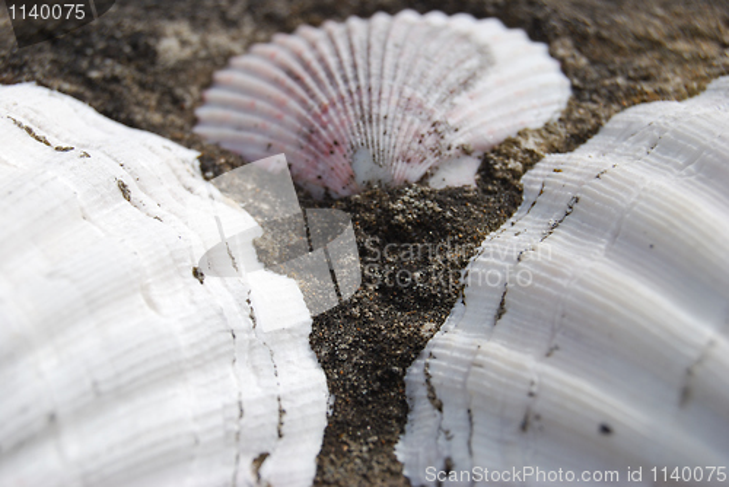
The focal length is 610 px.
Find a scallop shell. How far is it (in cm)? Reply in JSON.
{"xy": [382, 98], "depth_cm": 8.4}
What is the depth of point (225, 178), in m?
0.08
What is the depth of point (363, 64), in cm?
8.8
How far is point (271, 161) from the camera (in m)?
0.09
